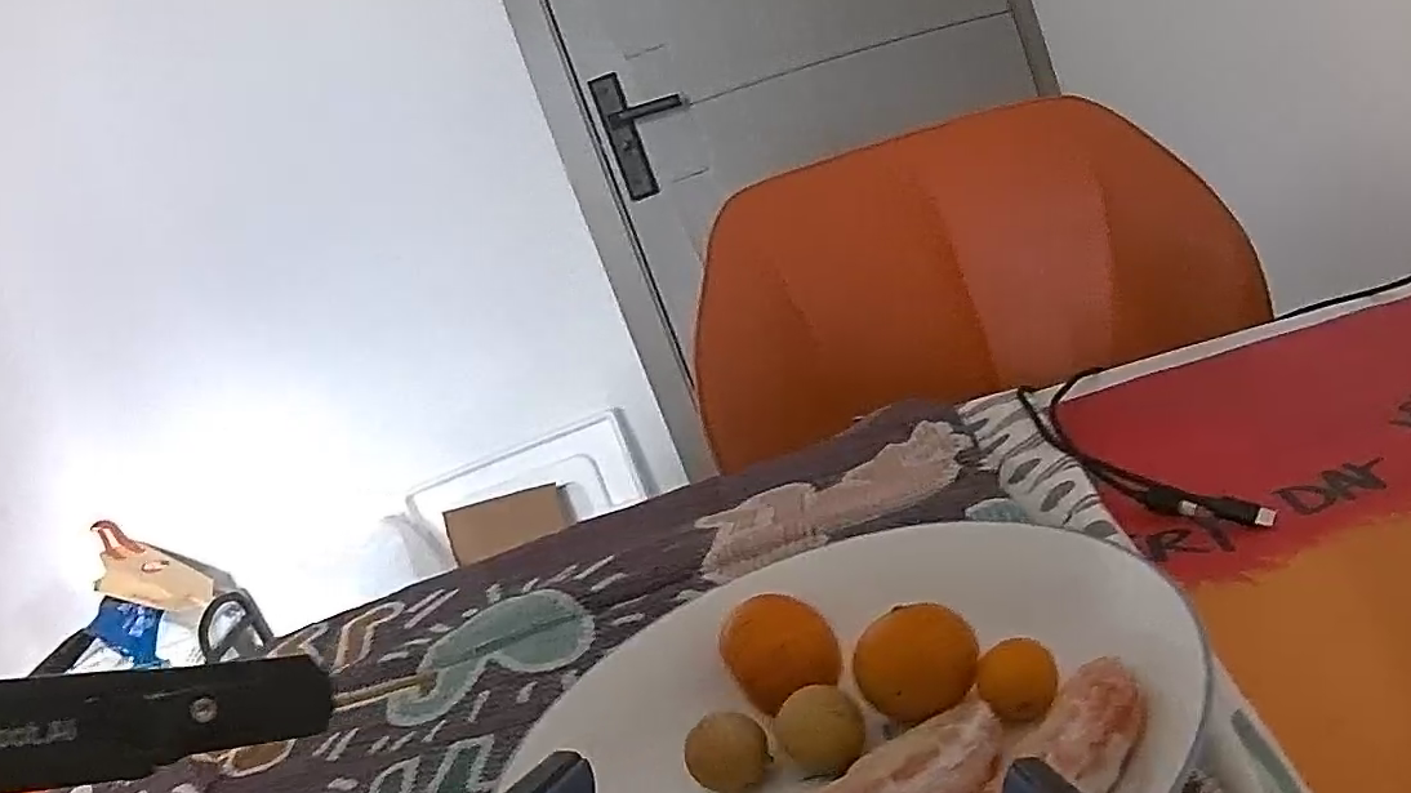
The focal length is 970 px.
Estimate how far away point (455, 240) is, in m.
1.641
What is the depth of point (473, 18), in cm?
148.6
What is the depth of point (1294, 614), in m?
0.292
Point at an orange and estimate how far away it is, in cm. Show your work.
Position in the image: (916, 658)
Opposite edges: (864, 696), (969, 626)
Size in pixels = sqrt((969 - 864)^2 + (696 - 626)^2) = 126 px
True size: about 3.8 cm
Depth = focal length * true size / size in pixels = 970 * 3.8 / 126 = 29.3 cm
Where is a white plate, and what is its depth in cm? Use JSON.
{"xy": [1081, 593], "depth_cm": 28.0}
